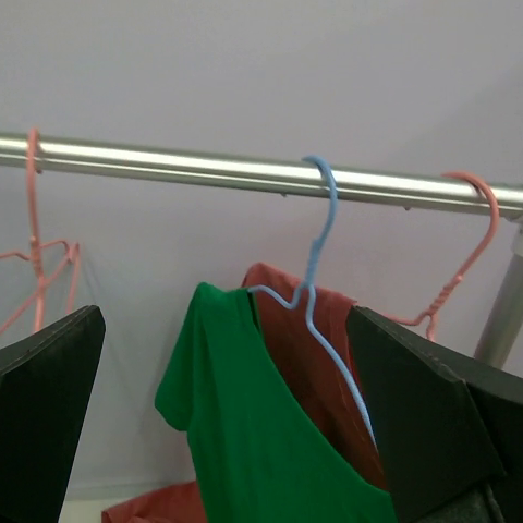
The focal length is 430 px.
Query: Moving forward 0.03 meters along where it's aimed, does the hand stay short of the t-shirt at column 266, row 465?
Result: nope
